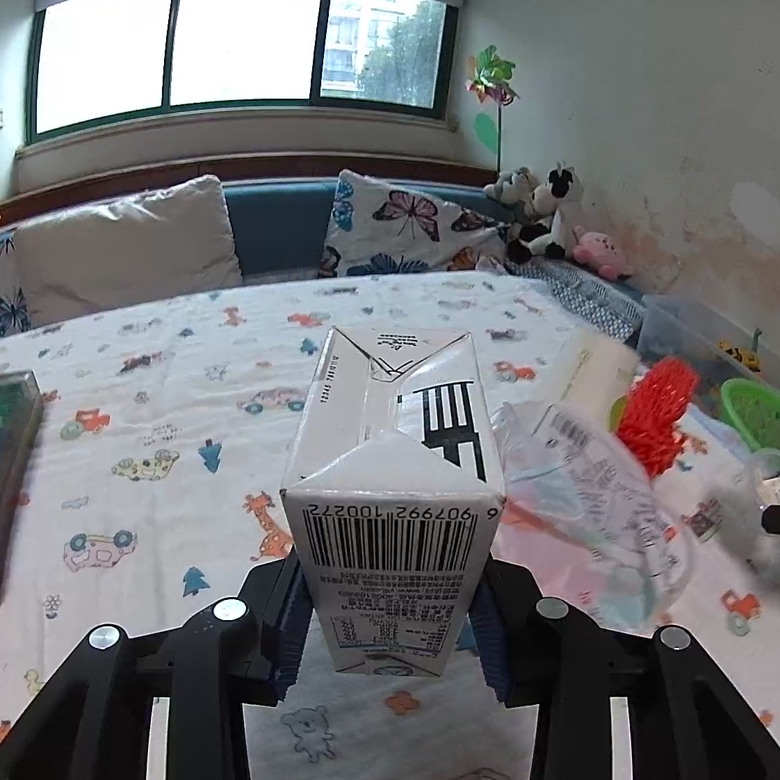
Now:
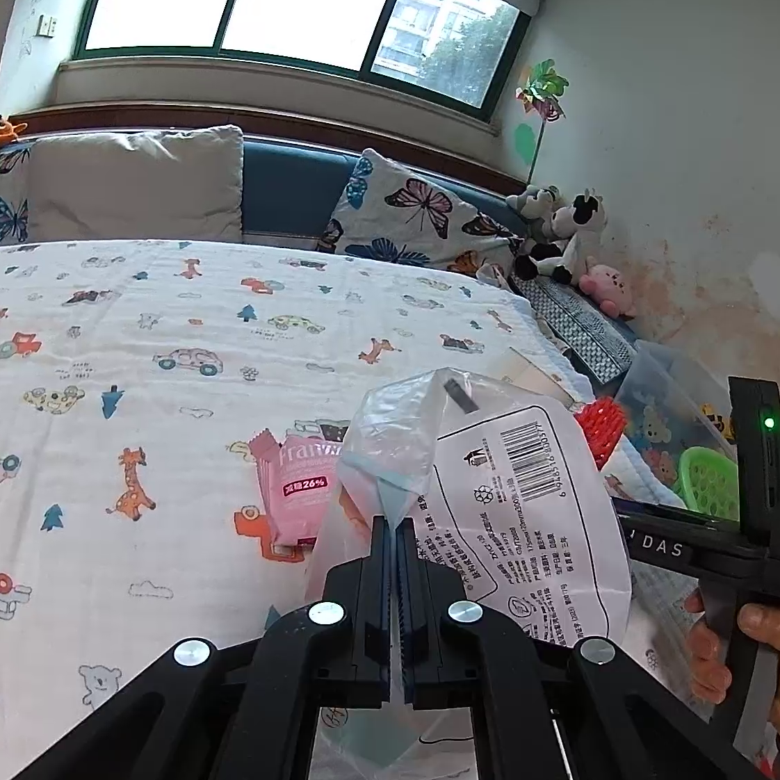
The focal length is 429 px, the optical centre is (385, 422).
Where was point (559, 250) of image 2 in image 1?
[546, 227]
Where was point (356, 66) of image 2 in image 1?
[305, 94]
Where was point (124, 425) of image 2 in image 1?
[235, 474]
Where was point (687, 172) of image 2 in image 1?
[647, 124]
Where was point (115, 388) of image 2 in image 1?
[209, 442]
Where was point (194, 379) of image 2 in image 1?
[287, 416]
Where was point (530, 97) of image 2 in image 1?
[482, 87]
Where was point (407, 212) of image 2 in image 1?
[396, 224]
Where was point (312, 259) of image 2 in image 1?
[342, 285]
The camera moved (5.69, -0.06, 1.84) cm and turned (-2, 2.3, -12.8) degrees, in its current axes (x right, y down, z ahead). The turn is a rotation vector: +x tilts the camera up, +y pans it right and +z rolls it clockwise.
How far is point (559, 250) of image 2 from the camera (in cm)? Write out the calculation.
Same point in image 1: (546, 227)
Lens distortion: too large to triangulate
Estimated depth ≈ 124.4 cm
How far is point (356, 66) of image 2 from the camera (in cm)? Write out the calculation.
Same point in image 1: (305, 94)
Lens distortion: too large to triangulate
Estimated depth ≈ 144.7 cm
